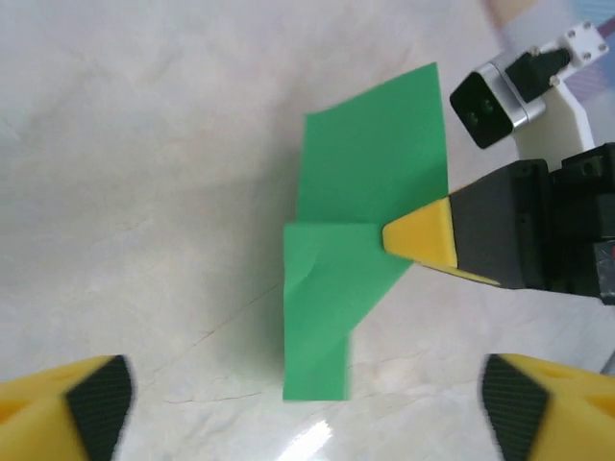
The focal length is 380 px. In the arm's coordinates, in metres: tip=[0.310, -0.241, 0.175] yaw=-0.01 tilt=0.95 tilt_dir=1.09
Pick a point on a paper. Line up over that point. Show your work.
Paper: at (360, 202)
Going straight down, the gripper lands at: (158, 374)
Offset right in the picture ≈ 0.081 m
Offset up in the picture ≈ 0.093 m
Picture right, in the arm's axes = (cos(yaw), sin(yaw)) = (cos(-0.01), sin(-0.01)) = (1.000, -0.010)
Picture up, in the arm's axes = (-sin(yaw), cos(yaw)) = (0.010, 1.000)
Move = offset right * picture right + offset up * picture up = 0.081 * (1.000, -0.010) + 0.093 * (0.010, 1.000) = (0.082, 0.092) m
Target = tip + move = (0.310, -0.241) + (0.082, 0.092) = (0.392, -0.149) m
Length of the move = sqrt(0.082^2 + 0.092^2) = 0.123 m
Already lined up (within 0.02 m)? 0.123 >= 0.02, so no
